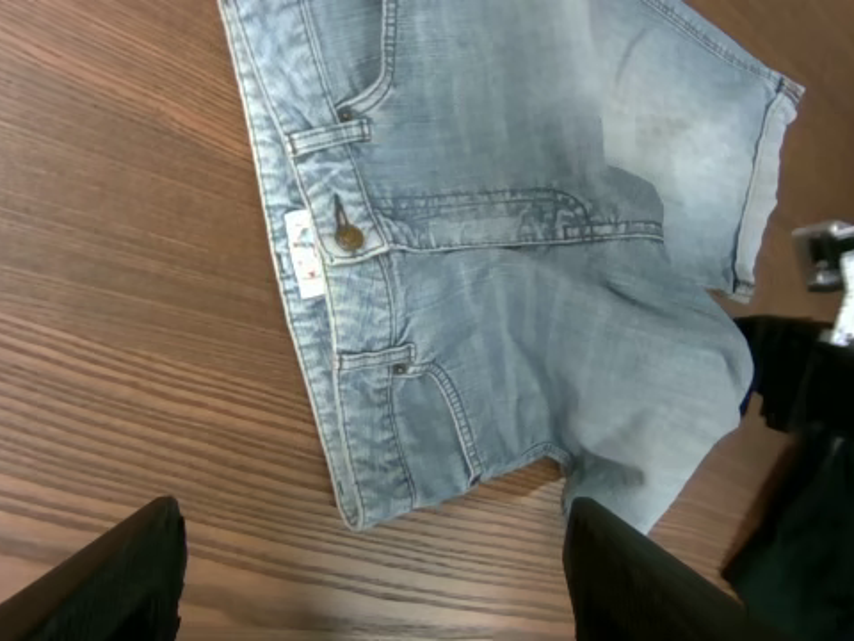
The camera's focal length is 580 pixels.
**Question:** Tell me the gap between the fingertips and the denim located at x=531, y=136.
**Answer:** ~33.3 cm

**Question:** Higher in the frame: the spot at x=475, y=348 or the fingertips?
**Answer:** the spot at x=475, y=348

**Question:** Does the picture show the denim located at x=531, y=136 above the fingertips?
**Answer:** yes

